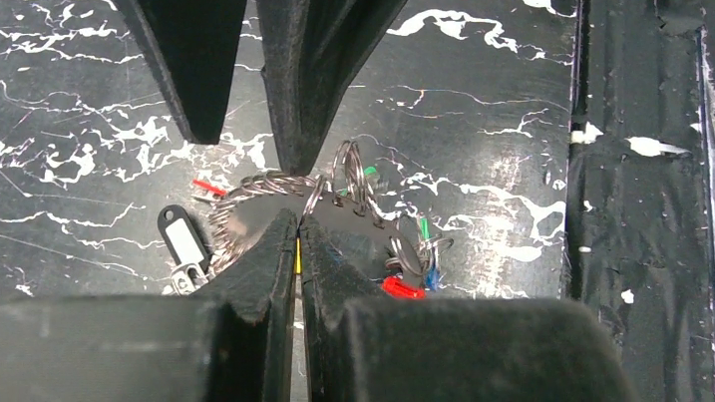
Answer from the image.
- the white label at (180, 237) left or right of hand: left
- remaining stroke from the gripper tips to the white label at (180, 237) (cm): 6
